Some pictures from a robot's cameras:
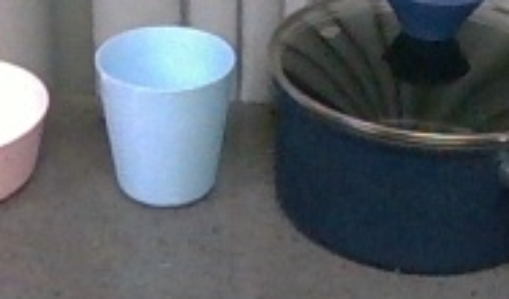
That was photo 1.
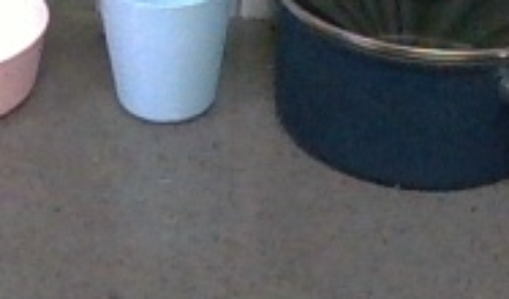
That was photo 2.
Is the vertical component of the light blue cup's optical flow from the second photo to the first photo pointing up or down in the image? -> Down.
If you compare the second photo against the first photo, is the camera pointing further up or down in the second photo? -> Down.
